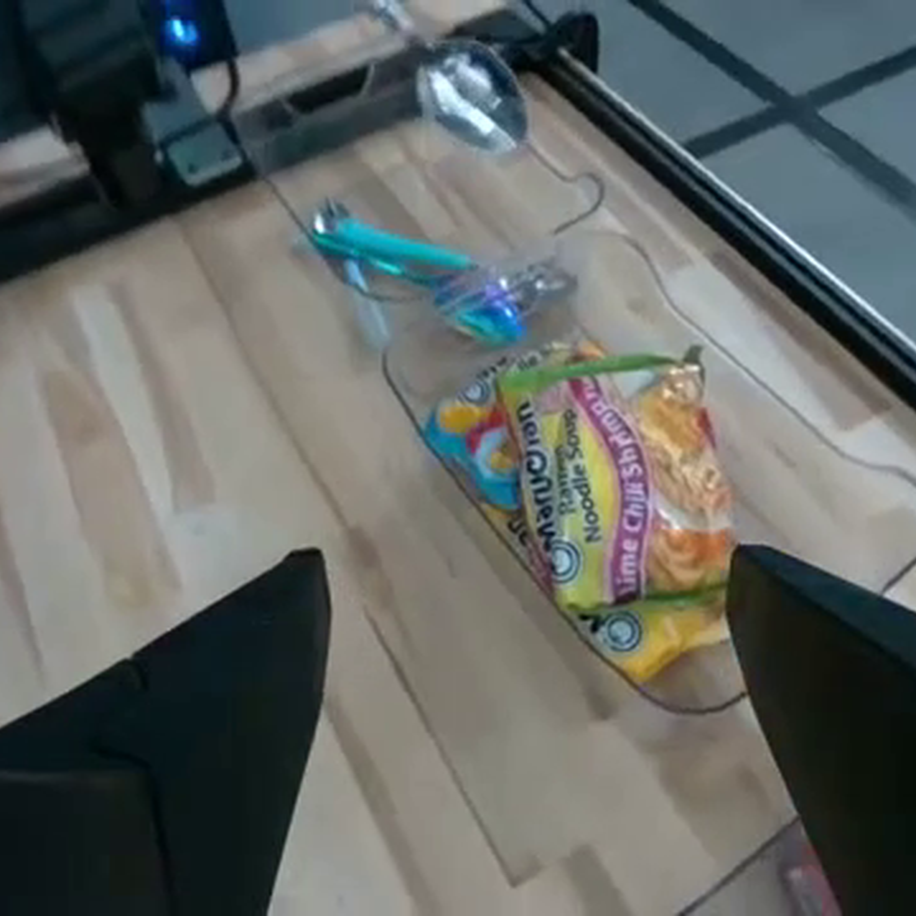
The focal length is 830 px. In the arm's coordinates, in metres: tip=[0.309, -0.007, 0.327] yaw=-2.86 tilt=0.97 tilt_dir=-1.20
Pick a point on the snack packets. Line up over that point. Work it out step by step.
Snack packets: at (601, 497)
Spot straight below the gripper: (585, 901)
Gap right in the image ≈ 0.021 m
Gap up in the image ≈ 0.166 m
Image right, in the arm's axes = (cos(yaw), sin(yaw)) = (cos(-2.86), sin(-2.86)) = (-0.961, -0.278)
Image up, in the arm's axes = (-sin(yaw), cos(yaw)) = (0.278, -0.961)
Move = gap right × image right + gap up × image up = 0.021 × (-0.961, -0.278) + 0.166 × (0.278, -0.961) = (0.026, -0.165) m
New position = tip + move = (0.309, -0.007) + (0.026, -0.165) = (0.335, -0.172) m
Length of the move = √(0.026² + (-0.165)²) = 0.167 m
Lined up to begin with (within 0.02 m)? 0.167 ≥ 0.02, so no
